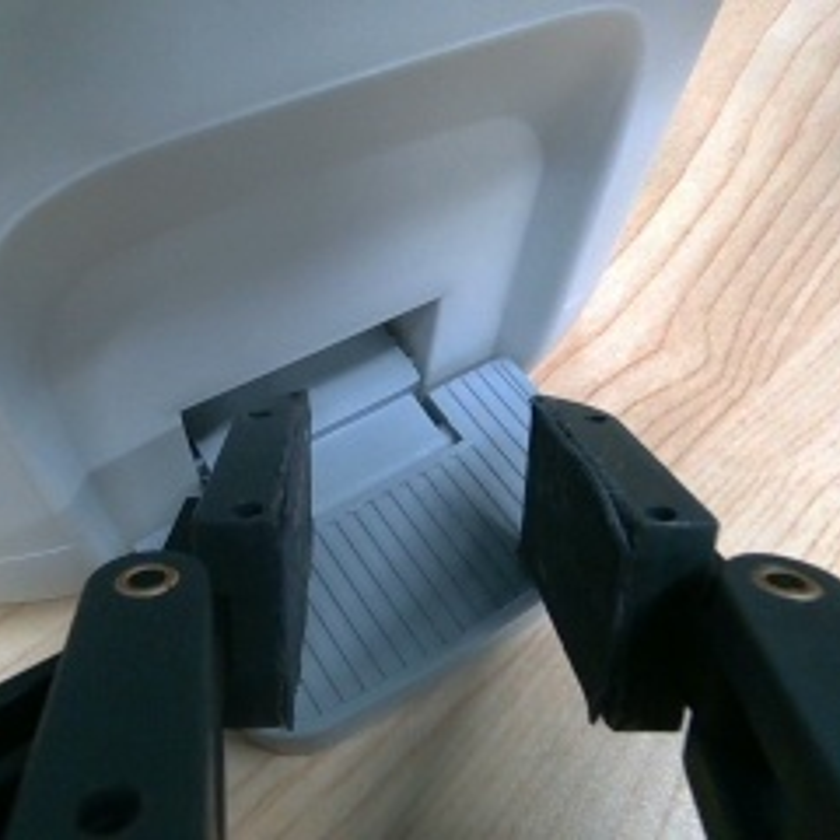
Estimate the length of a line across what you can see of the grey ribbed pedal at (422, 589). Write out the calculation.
True span ≈ 2.6 cm
Edge pixels: (337, 506), (482, 648)
Span in the image = √((482 − 337)² + (648 − 506)²) = 203 px
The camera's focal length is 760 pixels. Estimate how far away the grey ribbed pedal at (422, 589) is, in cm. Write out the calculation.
Distance from the camera = focal length × true span ÷ span in the image = 760 × 2.6 ÷ 203 = 9.7 cm
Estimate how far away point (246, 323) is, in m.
0.092
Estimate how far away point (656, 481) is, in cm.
7.7
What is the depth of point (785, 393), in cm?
14.2
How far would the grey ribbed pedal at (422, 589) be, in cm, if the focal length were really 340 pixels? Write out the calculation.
Distance from the camera = focal length × true span ÷ span in the image = 340 × 2.6 ÷ 203 = 4.4 cm
